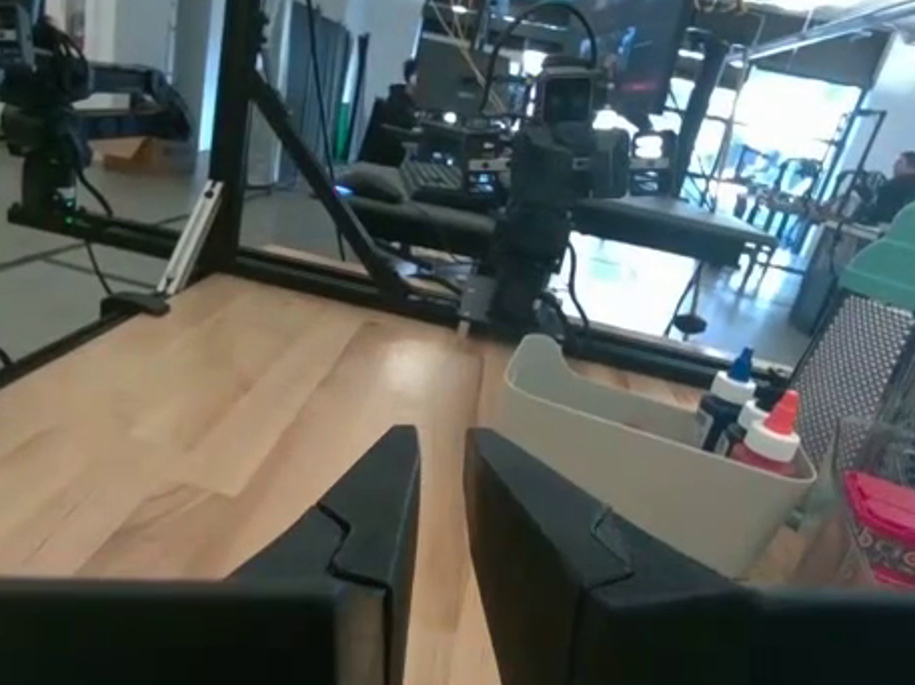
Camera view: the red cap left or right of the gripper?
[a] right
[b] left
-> a
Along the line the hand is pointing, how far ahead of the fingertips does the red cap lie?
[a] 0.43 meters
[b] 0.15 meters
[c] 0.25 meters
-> c
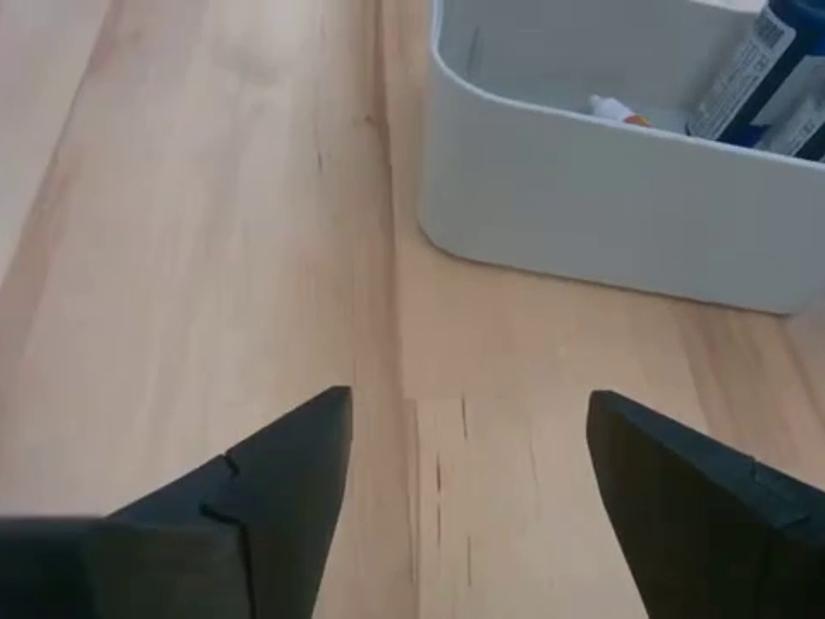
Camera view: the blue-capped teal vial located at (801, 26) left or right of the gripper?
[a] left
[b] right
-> b
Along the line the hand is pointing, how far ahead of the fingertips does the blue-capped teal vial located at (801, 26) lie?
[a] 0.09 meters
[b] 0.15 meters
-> b
